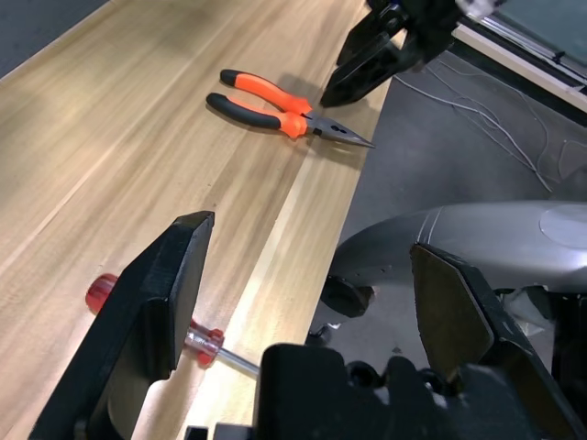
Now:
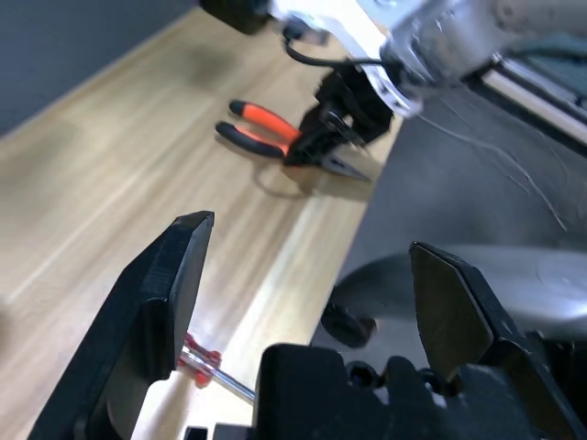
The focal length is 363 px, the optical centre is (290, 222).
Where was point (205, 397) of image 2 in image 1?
[209, 377]
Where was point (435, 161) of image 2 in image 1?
[418, 126]
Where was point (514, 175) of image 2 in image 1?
[496, 136]
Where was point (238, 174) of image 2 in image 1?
[226, 141]
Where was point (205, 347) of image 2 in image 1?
[206, 326]
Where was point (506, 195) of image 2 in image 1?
[489, 157]
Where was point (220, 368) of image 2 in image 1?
[223, 346]
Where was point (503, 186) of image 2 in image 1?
[486, 148]
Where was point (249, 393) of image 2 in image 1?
[255, 369]
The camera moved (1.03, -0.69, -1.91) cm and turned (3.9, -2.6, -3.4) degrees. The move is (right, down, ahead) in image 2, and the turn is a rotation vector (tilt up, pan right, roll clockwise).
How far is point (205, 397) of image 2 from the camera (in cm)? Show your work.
Same point in image 1: (209, 377)
Lens distortion: small
Corrected for the turn = (209, 377) rotated by (-3.9, 2.6, 3.4) degrees = (214, 401)
Parallax in x = 214 - 205 = 9 px, too small to triangulate
Estimated depth ≈ 23.8 cm
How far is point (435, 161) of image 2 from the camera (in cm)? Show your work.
Same point in image 1: (418, 126)
Lens distortion: small
Corrected for the turn = (418, 126) rotated by (-3.9, 2.6, 3.4) degrees = (440, 159)
Parallax in x = 440 - 435 = 5 px, too small to triangulate
Estimated depth ≈ 133.5 cm
